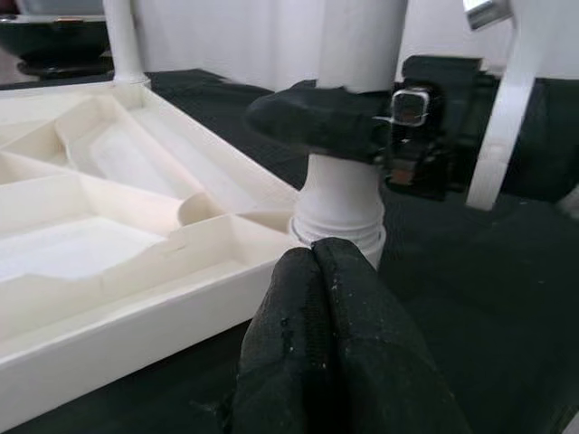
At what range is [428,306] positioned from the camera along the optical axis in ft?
0.65

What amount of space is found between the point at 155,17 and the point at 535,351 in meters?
0.98

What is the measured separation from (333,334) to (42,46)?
3.245 ft

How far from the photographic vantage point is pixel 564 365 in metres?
0.17

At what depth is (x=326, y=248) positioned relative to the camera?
0.288 ft

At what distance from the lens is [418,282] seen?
21.4cm

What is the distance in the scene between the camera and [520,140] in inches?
4.46

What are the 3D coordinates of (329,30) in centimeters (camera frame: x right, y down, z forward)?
(1.2, -6.0, 12.2)

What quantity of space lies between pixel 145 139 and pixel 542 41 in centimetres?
28.9

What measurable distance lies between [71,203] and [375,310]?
22.0cm

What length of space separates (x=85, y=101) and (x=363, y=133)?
33.7cm

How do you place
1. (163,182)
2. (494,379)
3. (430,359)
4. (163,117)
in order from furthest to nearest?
(163,117) → (163,182) → (494,379) → (430,359)

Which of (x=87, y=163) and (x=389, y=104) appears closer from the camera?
(x=389, y=104)

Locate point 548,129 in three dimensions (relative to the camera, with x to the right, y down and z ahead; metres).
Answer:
(0.075, -0.025, 0.111)

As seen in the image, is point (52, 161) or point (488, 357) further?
point (52, 161)

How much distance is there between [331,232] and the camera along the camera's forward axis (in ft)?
0.49

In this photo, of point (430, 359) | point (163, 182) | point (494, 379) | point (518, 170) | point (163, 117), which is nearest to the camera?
point (430, 359)

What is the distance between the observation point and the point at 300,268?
3.06 inches

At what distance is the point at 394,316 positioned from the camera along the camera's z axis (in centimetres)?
6.5

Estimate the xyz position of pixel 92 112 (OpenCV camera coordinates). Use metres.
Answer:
(-0.193, -0.099, 0.363)

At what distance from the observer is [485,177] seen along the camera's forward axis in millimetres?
117
